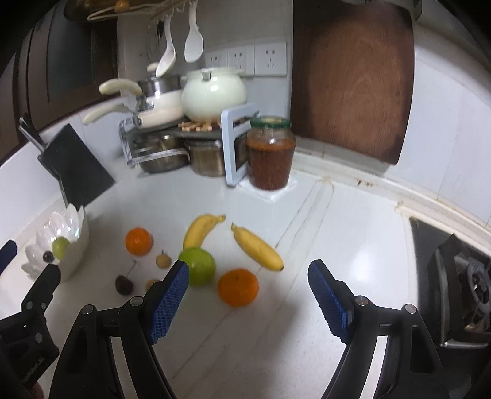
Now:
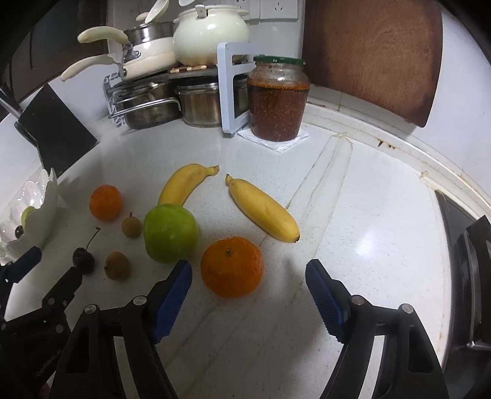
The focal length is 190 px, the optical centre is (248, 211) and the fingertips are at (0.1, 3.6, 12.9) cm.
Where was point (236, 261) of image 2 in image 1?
[241, 283]
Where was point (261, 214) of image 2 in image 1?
[257, 253]
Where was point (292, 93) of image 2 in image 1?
[281, 152]
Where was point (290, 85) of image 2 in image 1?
[279, 146]
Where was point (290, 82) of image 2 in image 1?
[279, 143]
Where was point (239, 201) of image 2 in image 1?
[241, 243]
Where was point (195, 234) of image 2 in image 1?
[213, 267]
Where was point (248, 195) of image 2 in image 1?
[247, 240]
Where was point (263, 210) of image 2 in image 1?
[257, 250]
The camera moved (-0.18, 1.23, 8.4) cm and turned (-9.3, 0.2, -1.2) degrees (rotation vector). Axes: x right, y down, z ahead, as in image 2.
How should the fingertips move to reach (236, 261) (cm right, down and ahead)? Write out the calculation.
In image 1: (241, 283)
Lens distortion: too large to triangulate
Depth by eye ≈ 12.5 cm
Right of the camera = (x - centre x) · depth / focal length = (236 - 248) · 12.5 / 190 = -0.8 cm
Down from the camera = (y - centre y) · depth / focal length = (261 - 211) · 12.5 / 190 = 3.3 cm
Offset = (right, down, depth) - fingertips = (-0.8, 3.3, 12.5) - (0.1, 3.6, 12.9) = (-0.9, -0.3, -0.4) cm
Would the fingertips close on that exact spot? yes
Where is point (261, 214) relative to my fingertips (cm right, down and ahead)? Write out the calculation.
In image 1: (257, 253)
Lens distortion: small
Without the rotation = (257, 253) rotated by (9.3, -0.2, 1.2) degrees = (256, 222)
Parallax in y = 222 - 214 = 8 px, too small to triangulate
Depth by eye ≈ 17.2 cm
Right of the camera = (x - centre x) · depth / focal length = (261 - 248) · 17.2 / 190 = 1.2 cm
Down from the camera = (y - centre y) · depth / focal length = (214 - 211) · 17.2 / 190 = 0.3 cm
Offset = (right, down, depth) - fingertips = (1.2, 0.3, 17.2) - (0.1, 3.6, 12.9) = (1.1, -3.3, 4.3) cm
Would the fingertips close on that exact spot? no
